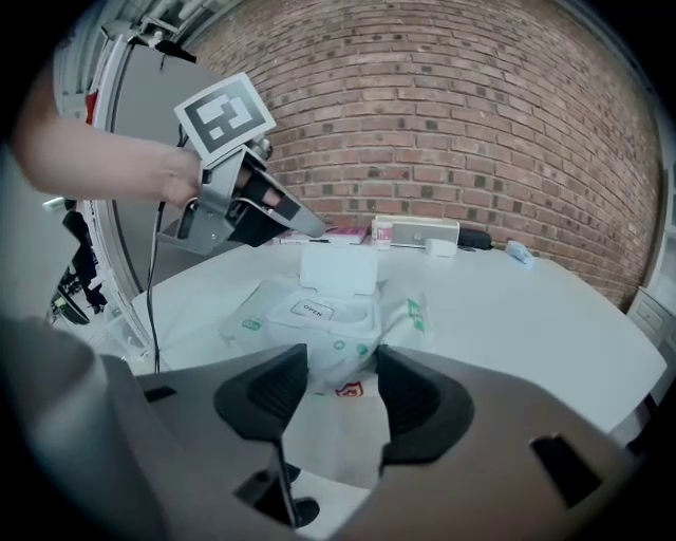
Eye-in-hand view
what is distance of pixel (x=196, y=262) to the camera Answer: 35.6 cm
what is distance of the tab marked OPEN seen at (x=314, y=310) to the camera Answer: 14.0 cm
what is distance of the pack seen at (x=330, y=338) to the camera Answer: 12.0 cm
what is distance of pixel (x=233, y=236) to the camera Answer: 15.7 cm
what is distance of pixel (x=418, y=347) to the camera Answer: 11.8 cm
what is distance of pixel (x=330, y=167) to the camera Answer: 53.3 cm
